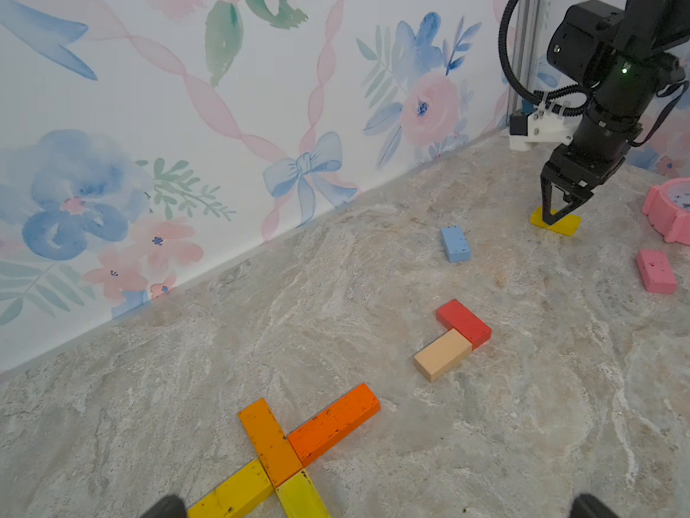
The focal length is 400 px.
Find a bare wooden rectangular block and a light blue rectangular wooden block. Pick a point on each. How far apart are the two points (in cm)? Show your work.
Bare wooden rectangular block: pixel (449, 348), depth ≈ 42.5 cm
Light blue rectangular wooden block: pixel (457, 247), depth ≈ 54.5 cm
Difference in the image plane ≈ 11.6 cm
Depth difference = 54.5 - 42.5 = 12.0 cm
Straight-line distance = √(difference in the image plane² + depth difference²) = √(11.6² + 12.0²) = 16.7 cm
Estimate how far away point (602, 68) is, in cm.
42.5
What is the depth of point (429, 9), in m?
0.641
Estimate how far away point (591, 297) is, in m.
0.478
